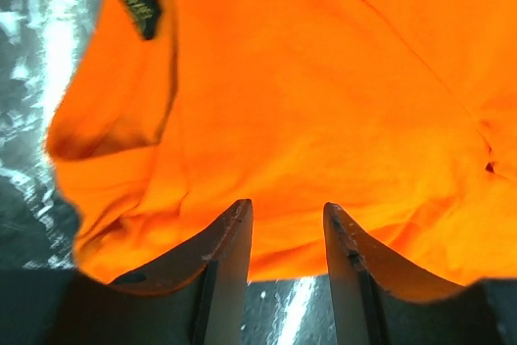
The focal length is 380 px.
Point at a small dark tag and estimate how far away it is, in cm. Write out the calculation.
Location: (141, 10)
Edges: (130, 17), (159, 1)
Span in pixels = sqrt((159 - 130)^2 + (17 - 1)^2) = 33 px
Actual span: about 1.3 cm
Depth = focal length * actual span / span in pixels = 380 * 1.3 / 33 = 15.0 cm
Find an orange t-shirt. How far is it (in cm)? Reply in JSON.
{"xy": [350, 99], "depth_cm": 19.0}
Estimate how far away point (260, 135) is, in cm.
18.6
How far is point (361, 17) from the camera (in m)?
0.177
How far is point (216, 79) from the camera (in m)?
0.166
